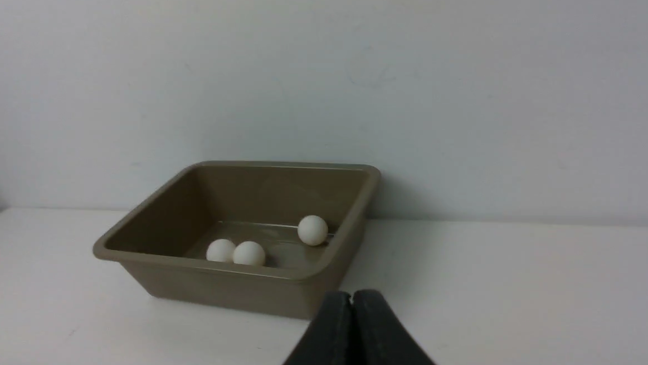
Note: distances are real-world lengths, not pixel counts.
The distance separating the spot at pixel (x=402, y=188) and the spot at pixel (x=244, y=179) is roughly 22.3 centimeters.
The distance separating the spot at pixel (x=609, y=44) and the spot at pixel (x=344, y=65) is roughly 28.0 centimeters.
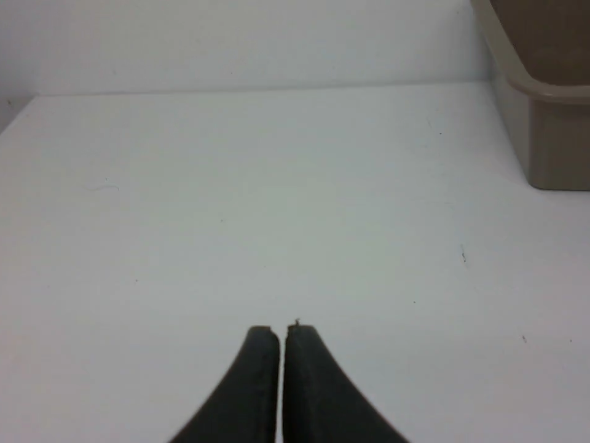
The distance separating the spot at pixel (x=265, y=163) and the spot at pixel (x=199, y=113) is roughly 11.7 centimeters.
The distance separating the spot at pixel (x=289, y=240) and the spot at pixel (x=415, y=256) is roughly 8.5 centimeters.
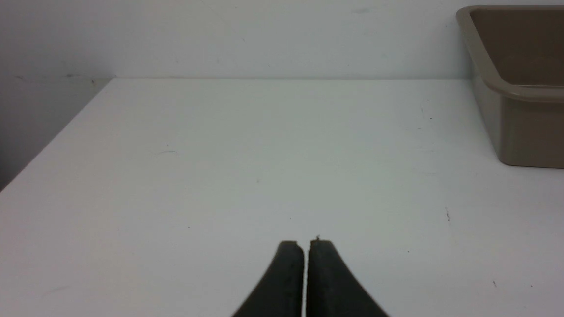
The distance separating the spot at pixel (x=134, y=314) and the spot at pixel (x=480, y=16) is roughly 45.5 centimeters.
The distance separating the spot at pixel (x=318, y=280) and the spot at pixel (x=330, y=152) is roughly 35.8 centimeters.
